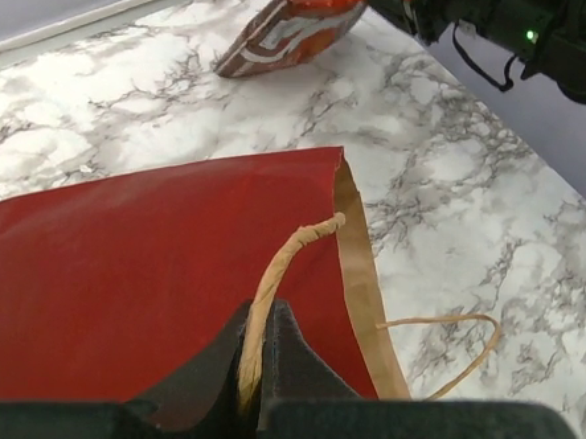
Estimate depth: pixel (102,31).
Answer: About 590 mm.
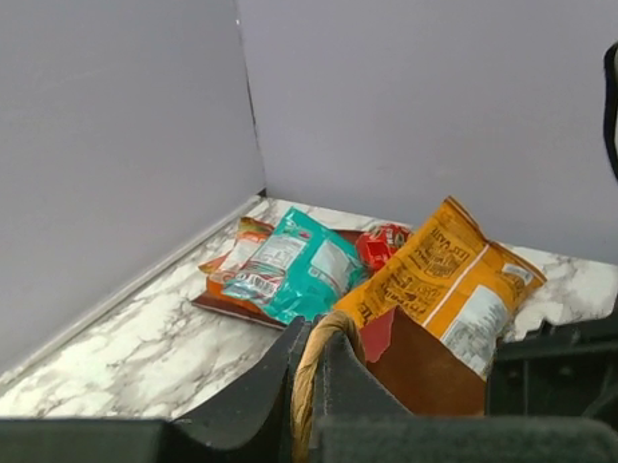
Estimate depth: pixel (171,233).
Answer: About 864 mm.
